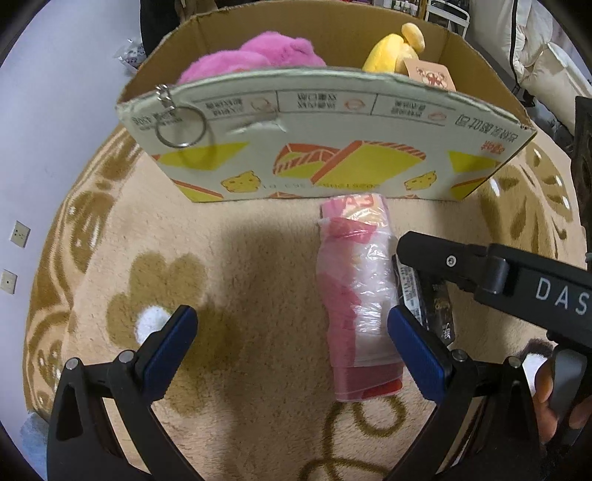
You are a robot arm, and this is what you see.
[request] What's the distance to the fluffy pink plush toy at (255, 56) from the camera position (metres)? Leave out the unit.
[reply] 0.085
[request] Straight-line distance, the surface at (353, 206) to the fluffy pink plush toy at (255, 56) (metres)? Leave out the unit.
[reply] 0.112
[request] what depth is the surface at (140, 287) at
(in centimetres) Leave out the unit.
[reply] 14.9
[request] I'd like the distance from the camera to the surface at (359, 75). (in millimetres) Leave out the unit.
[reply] 66
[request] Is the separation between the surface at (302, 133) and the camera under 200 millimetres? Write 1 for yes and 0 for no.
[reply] 1
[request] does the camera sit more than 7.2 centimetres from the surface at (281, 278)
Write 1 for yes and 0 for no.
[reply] 1
